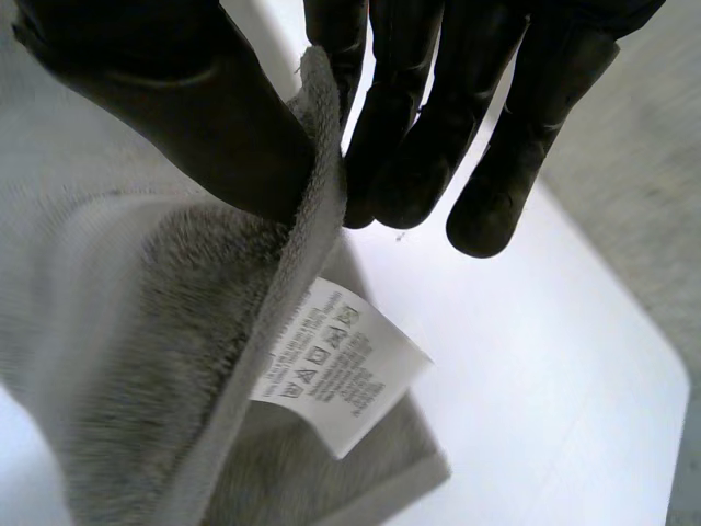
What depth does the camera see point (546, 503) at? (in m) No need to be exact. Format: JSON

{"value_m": 0.36}

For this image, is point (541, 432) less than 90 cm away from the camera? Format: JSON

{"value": true}

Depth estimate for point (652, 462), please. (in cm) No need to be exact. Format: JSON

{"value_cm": 47}

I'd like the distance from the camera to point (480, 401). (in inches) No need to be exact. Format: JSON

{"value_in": 15}

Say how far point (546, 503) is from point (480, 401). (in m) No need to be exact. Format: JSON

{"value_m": 0.10}

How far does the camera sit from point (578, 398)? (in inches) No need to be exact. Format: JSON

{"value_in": 18}

